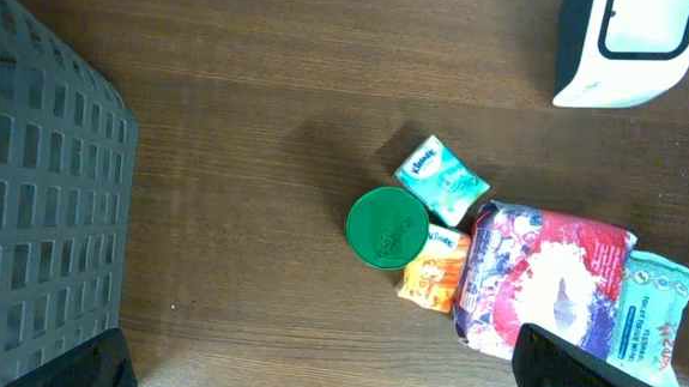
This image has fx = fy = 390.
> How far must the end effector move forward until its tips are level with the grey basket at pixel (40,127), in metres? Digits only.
0.169
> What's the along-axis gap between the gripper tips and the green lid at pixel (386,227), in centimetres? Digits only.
20.2
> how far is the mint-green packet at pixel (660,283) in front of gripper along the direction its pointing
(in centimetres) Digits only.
21.0
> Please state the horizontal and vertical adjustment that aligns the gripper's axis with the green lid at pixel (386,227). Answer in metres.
right 0.049; down 0.076
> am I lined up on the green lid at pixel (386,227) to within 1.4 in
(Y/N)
N
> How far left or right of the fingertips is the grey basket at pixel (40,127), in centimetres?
left 17.9
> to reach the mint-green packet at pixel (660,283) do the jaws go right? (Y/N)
Y
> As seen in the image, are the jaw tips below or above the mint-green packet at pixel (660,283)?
below
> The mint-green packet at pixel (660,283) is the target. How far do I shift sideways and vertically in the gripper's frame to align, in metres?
right 0.300; down 0.137
